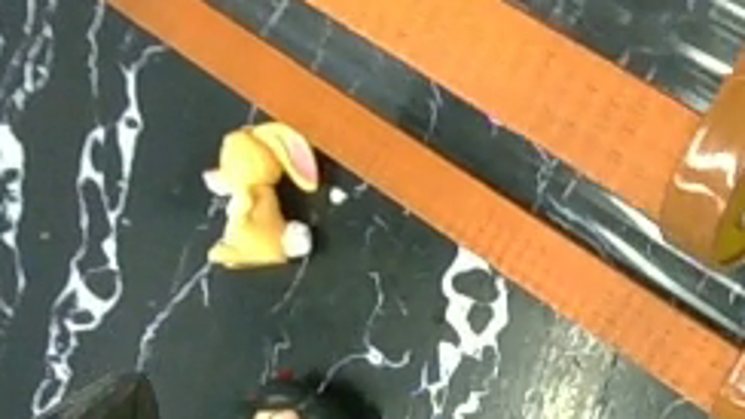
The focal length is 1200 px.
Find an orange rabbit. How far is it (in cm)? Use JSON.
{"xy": [261, 154], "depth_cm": 40.6}
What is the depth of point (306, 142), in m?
0.41
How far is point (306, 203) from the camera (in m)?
0.42
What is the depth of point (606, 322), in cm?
34.8
